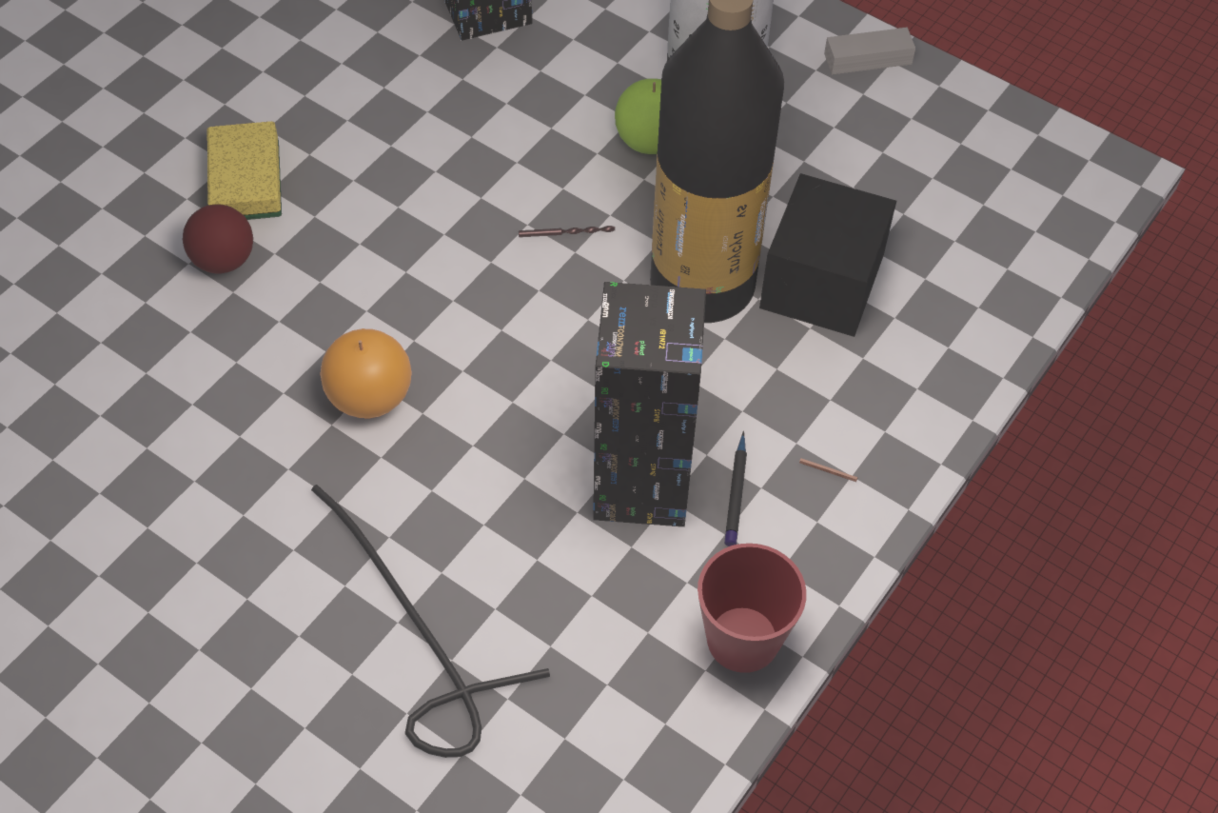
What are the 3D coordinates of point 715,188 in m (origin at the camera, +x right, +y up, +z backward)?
(0.078, 0.160, -1.216)

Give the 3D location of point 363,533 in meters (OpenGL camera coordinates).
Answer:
(-0.184, -0.095, -1.237)

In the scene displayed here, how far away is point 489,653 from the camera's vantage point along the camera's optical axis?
1.190 m

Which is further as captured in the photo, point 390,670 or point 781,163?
point 781,163

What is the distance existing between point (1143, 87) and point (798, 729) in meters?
1.242

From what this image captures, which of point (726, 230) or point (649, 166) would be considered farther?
point (649, 166)

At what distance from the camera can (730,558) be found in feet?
3.804

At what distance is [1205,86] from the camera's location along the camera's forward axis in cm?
261.8

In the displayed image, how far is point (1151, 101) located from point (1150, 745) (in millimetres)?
1086

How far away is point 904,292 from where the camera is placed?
4.513ft

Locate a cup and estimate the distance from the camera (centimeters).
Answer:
[749, 604], 120.4 centimeters

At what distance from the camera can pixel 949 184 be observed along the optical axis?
144.2 cm

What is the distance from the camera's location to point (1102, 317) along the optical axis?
2.363 meters

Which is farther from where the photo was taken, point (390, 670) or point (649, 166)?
point (649, 166)

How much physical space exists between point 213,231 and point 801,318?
0.480m

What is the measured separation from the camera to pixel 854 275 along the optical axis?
1.292 meters

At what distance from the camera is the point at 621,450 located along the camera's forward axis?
1.166 m

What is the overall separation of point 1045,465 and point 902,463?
1.007m
